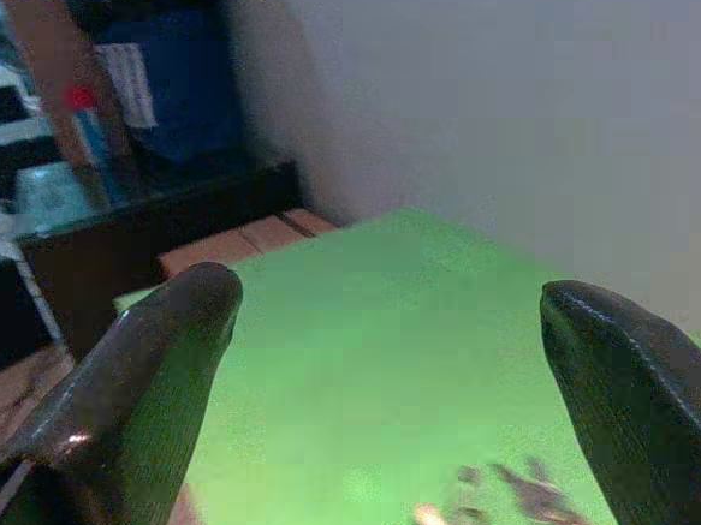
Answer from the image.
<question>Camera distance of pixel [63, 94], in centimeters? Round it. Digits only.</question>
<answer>101</answer>
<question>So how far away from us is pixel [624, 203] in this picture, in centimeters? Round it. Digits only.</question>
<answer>46</answer>
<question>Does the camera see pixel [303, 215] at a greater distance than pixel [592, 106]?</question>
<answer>yes</answer>
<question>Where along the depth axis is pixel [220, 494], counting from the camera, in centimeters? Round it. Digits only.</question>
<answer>35</answer>
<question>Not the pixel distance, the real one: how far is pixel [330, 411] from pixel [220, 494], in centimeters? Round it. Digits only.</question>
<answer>10</answer>
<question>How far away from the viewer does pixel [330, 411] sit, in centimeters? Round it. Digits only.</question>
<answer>40</answer>
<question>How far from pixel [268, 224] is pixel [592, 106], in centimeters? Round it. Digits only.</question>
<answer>64</answer>
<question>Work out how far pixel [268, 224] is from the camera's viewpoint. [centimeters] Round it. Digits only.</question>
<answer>96</answer>
